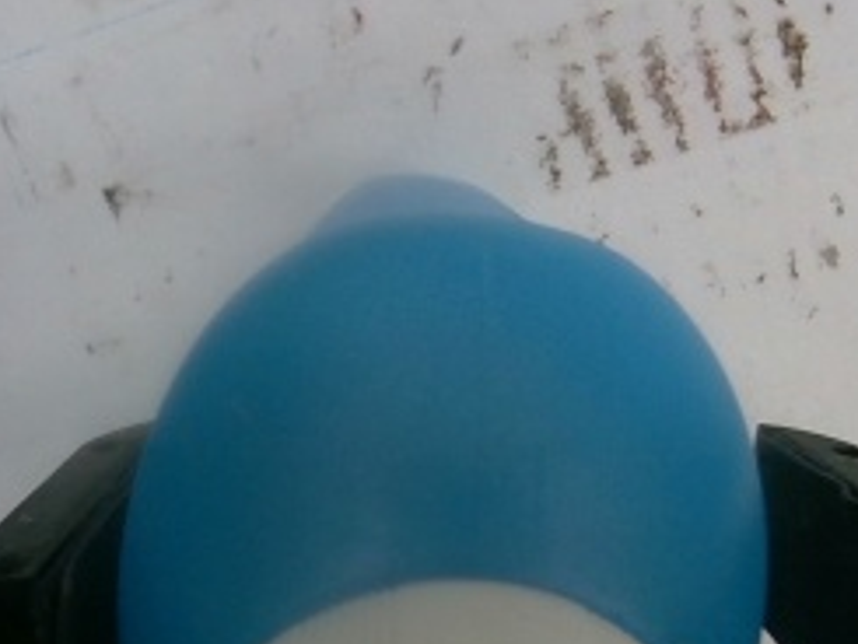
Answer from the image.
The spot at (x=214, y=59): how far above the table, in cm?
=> 0.0 cm.
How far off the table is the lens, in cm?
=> 21.2 cm.
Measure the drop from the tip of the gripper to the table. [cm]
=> 10.6 cm.
